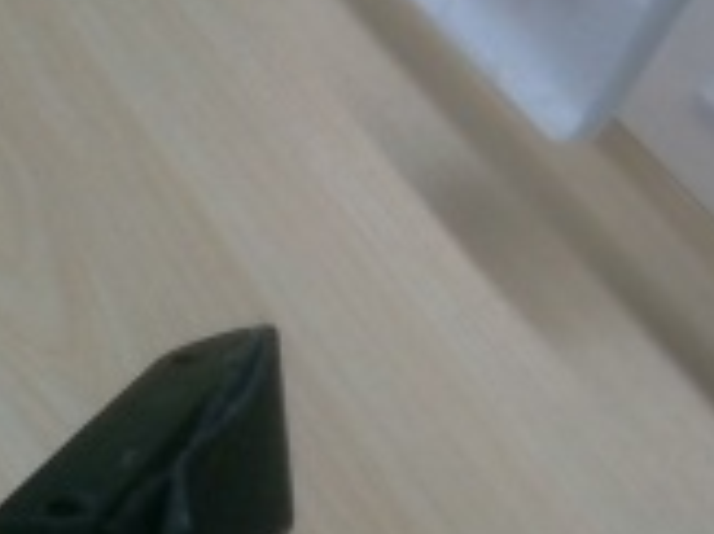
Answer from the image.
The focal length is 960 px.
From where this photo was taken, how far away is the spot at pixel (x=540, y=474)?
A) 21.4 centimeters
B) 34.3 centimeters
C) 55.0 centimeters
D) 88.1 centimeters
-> A
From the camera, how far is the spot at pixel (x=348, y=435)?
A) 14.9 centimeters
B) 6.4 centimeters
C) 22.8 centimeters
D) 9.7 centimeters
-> C
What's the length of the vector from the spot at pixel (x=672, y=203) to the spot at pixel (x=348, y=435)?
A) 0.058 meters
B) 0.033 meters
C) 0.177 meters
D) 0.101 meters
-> D
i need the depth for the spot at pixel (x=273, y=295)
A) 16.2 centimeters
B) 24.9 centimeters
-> B
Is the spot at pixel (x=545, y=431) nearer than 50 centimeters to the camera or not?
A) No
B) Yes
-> B
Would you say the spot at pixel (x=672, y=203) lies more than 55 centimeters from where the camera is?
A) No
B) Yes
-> A
